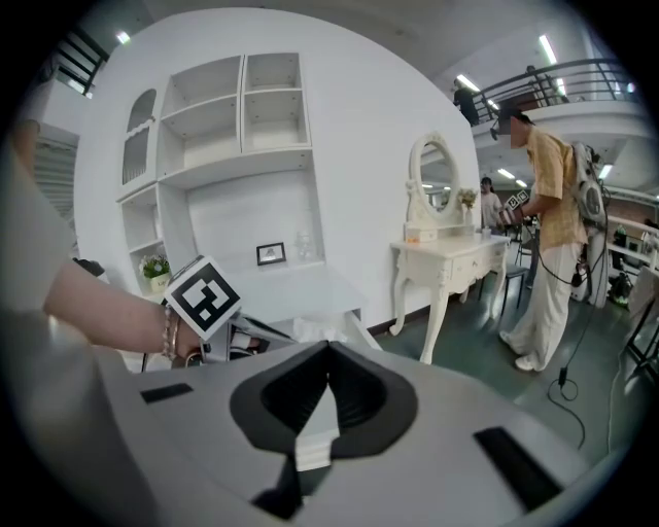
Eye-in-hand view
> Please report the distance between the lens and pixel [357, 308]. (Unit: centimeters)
38.8 cm
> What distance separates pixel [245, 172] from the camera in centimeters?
65.0 cm
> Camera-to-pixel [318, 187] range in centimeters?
59.5 cm
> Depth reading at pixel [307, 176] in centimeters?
74.1 cm
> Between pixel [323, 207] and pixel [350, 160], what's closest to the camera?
pixel [323, 207]
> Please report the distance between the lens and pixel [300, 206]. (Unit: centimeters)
82.5 cm
